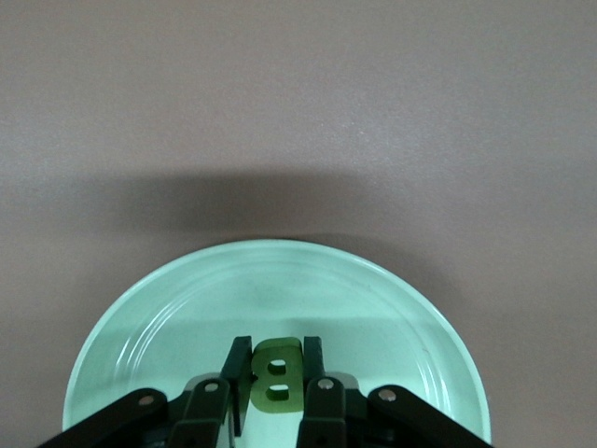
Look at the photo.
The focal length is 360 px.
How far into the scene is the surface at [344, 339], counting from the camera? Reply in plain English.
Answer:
Around 18.1 centimeters.
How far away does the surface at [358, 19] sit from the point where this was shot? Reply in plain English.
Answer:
Somewhere near 16.1 centimeters.
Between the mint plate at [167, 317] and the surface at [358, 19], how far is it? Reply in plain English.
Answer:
I'd say 16.8 centimeters.
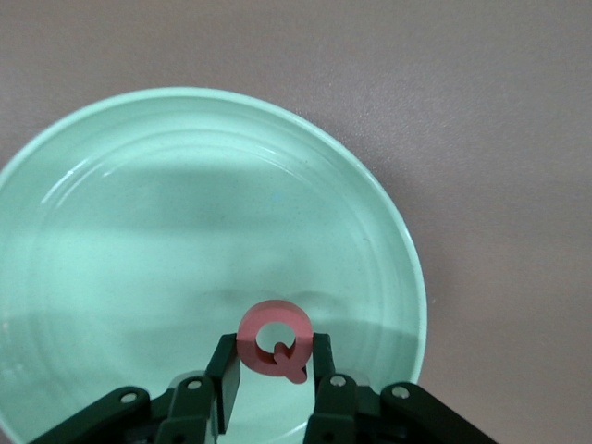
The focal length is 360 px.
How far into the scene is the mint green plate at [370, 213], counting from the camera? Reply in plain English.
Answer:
Around 15.3 centimeters.
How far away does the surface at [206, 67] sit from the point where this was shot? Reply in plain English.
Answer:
Somewhere near 15.7 centimeters.
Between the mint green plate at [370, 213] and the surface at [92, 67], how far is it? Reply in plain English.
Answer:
I'd say 13.8 centimeters.
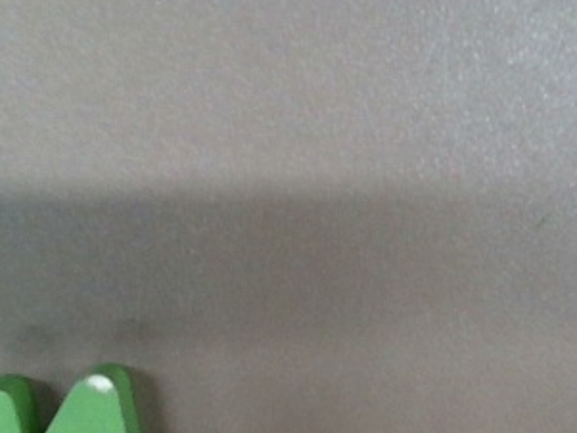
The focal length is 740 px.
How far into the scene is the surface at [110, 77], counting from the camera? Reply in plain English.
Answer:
Around 14.6 centimeters.
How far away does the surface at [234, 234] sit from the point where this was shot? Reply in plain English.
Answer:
Somewhere near 14.6 centimeters.
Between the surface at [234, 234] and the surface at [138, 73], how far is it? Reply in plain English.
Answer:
I'd say 3.4 centimeters.
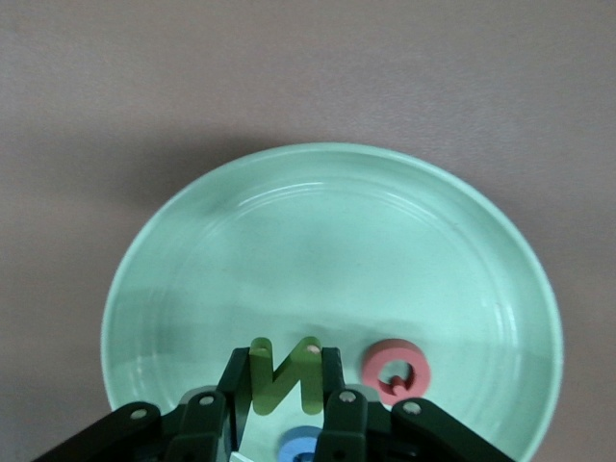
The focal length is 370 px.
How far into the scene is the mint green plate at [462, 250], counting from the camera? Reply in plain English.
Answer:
Around 16.7 centimeters.
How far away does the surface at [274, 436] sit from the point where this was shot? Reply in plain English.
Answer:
Somewhere near 19.4 centimeters.
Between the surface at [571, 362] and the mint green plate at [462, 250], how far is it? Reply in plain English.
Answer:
I'd say 8.3 centimeters.
